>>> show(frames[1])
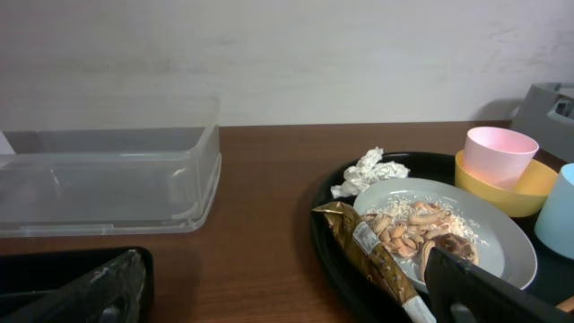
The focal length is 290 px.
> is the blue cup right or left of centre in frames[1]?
Right
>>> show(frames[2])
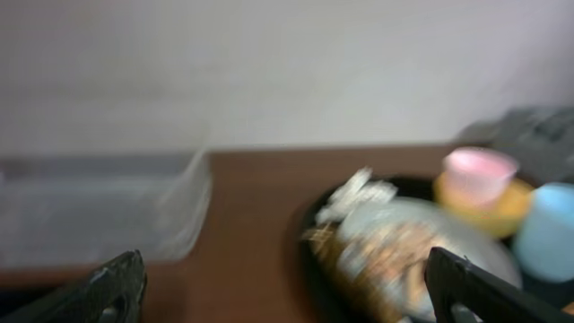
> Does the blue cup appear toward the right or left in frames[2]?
Right
